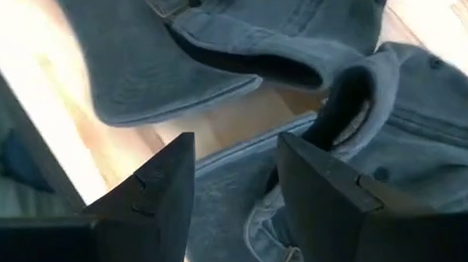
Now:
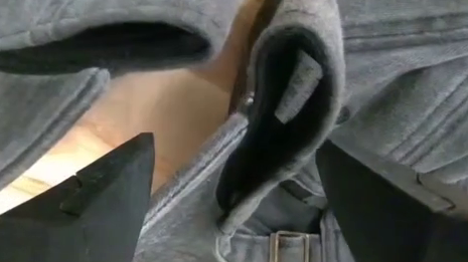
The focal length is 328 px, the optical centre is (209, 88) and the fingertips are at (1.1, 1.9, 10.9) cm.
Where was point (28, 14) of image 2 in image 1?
[232, 38]
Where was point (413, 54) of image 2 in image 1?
[453, 150]
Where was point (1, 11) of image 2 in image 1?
[217, 32]
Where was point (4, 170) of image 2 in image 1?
[178, 108]
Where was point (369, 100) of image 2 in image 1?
[409, 174]
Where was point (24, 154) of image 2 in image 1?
[194, 104]
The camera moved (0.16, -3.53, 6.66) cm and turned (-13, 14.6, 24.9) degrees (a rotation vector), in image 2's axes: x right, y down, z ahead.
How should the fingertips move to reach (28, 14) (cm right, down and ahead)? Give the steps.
Match in image 1: (232, 38)
Lens distortion: small
Without the rotation = (232, 38) rotated by (13, -14.6, -24.9) degrees = (106, -29)
Disparity in x = 106 − 28 = 78 px
Pixels from centre = 106 − 209 = -103 px
Depth = (focal length × move right − pixels from centre × move ahead) / disparity = (328 × 0.16 − (-103) × 6.66) / 78 = (52.48 − (-685.98)) / 78 = 738.46 / 78 = 9.5 cm
Right of the camera = (x − centre x) × depth / focal length = (28 − 209) × 9.5 / 328 = -5.2 cm
Down from the camera = (y − centre y) × depth / focal length = (14 − 88) × 9.5 / 328 = -2.1 cm
From the fingertips = (right, down, depth) − fingertips = (-5.2, -2.1, 9.5) − (1.1, 1.9, 10.9) = (-6.3, -4.0, -1.4) cm
Between the fingers? no
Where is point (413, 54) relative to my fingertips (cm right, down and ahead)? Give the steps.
Match in image 1: (453, 150)
Lens distortion: small
Without the rotation = (453, 150) rotated by (13, -14.6, -24.9) degrees = (334, -5)
Disparity in x = 334 − 413 = -79 px
Pixels from centre = 334 − 209 = 125 px
Depth = (focal length × move right − pixels from centre × move ahead) / disparity = (328 × 0.16 − 125 × 6.66) / (-79) = (52.48 − 832.5) / (-79) = -780.02 / (-79) = 9.9 cm
Right of the camera = (x − centre x) × depth / focal length = (413 − 209) × 9.9 / 328 = 6.2 cm
Down from the camera = (y − centre y) × depth / focal length = (54 − 88) × 9.9 / 328 = -1.0 cm
From the fingertips = (right, down, depth) − fingertips = (6.2, -1.0, 9.9) − (1.1, 1.9, 10.9) = (5.1, -2.9, -1.0) cm
Between the fingers? no
